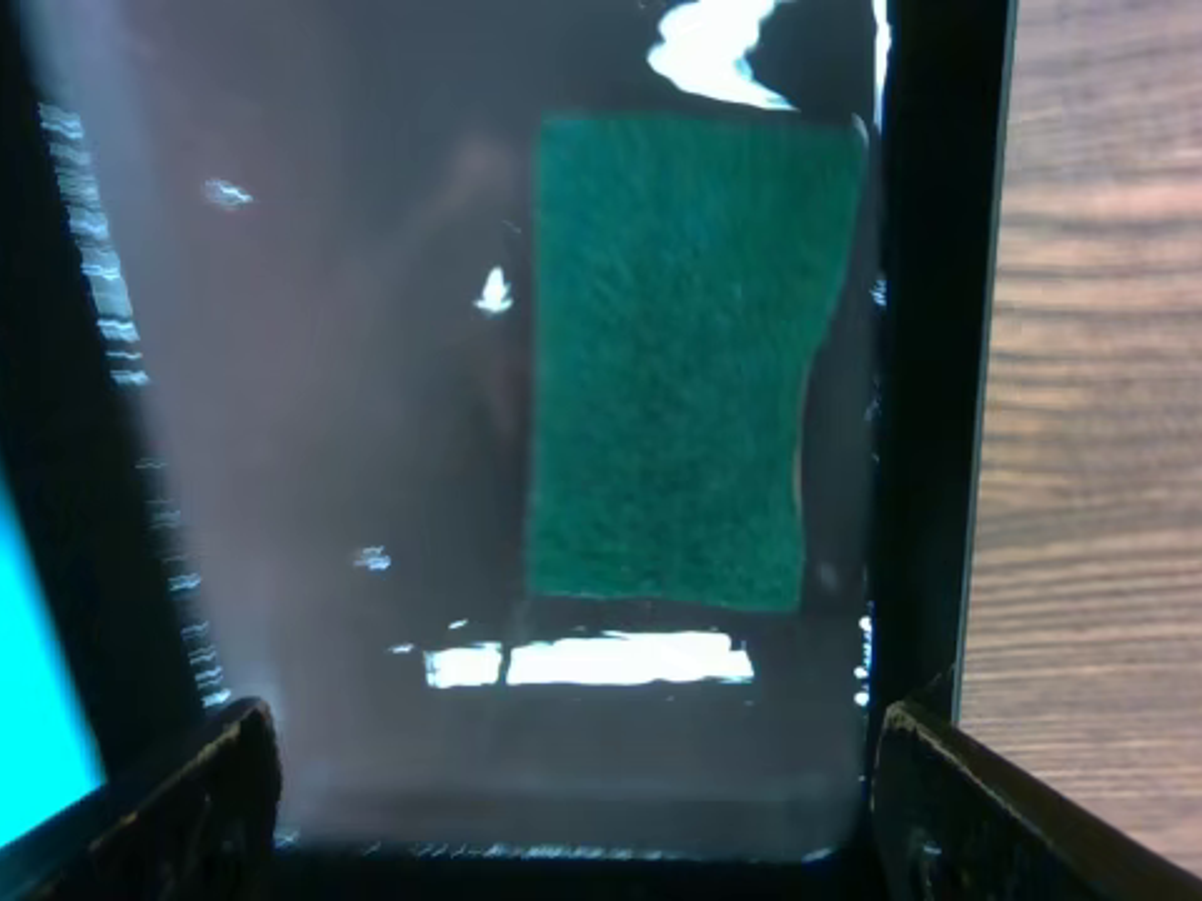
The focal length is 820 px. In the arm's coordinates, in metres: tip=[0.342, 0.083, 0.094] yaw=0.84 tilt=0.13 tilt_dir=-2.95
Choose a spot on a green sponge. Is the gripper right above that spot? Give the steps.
Green sponge: at (694, 211)
Going straight down, the gripper lands at: (620, 455)
Gap right in the picture ≈ 0.014 m
Gap up in the picture ≈ 0.053 m
Picture right, in the arm's axes = (cos(yaw), sin(yaw)) = (cos(0.84), sin(0.84)) = (0.667, 0.745)
Picture up, in the arm's axes = (-sin(yaw), cos(yaw)) = (-0.745, 0.667)
Move = gap right * picture right + gap up * picture up = 0.014 * (0.667, 0.745) + 0.053 * (-0.745, 0.667) = (-0.030, 0.046) m
Goal = tip + move = (0.342, 0.083) + (-0.030, 0.046) = (0.312, 0.129) m
Distance to move = sqrt((-0.030)^2 + 0.046^2) = 0.055 m
Lined up (within 0.02 m)? 0.055 >= 0.02, so no
